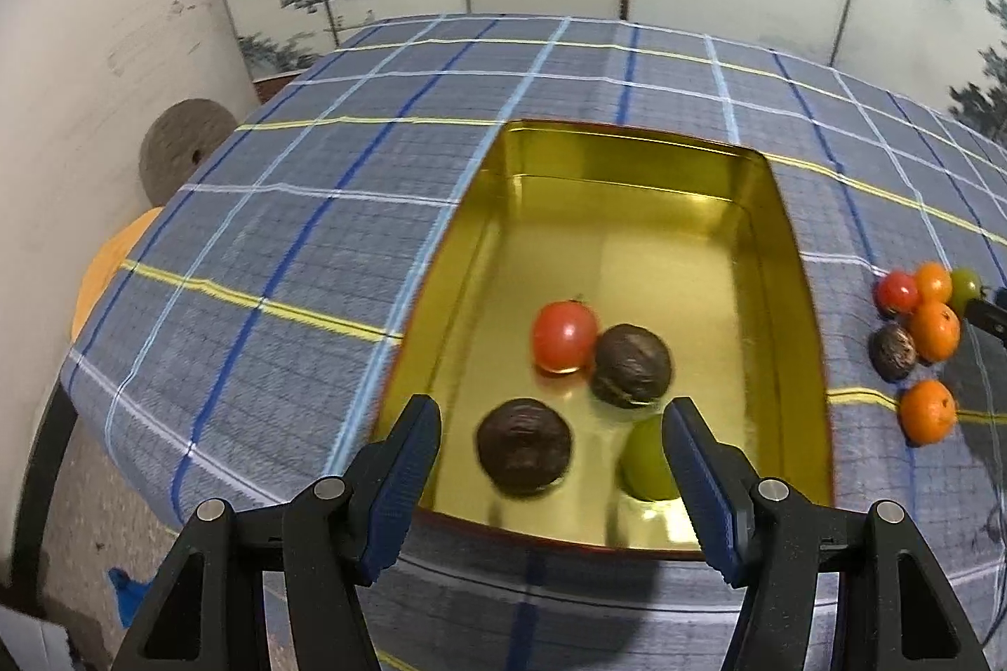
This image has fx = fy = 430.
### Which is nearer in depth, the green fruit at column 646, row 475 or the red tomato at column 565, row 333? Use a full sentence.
Measured from the camera, the closer of the green fruit at column 646, row 475 and the red tomato at column 565, row 333 is the green fruit.

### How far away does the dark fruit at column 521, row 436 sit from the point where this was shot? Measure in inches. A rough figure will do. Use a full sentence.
The dark fruit at column 521, row 436 has a depth from the camera of 6 inches.

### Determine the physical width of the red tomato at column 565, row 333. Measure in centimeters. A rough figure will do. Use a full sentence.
To grasp the red tomato at column 565, row 333, the gripper must open about 3 centimeters.

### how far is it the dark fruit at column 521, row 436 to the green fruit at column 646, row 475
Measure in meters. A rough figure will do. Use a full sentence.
The actual distance between the dark fruit at column 521, row 436 and the green fruit at column 646, row 475 is close to 0.05 meters.

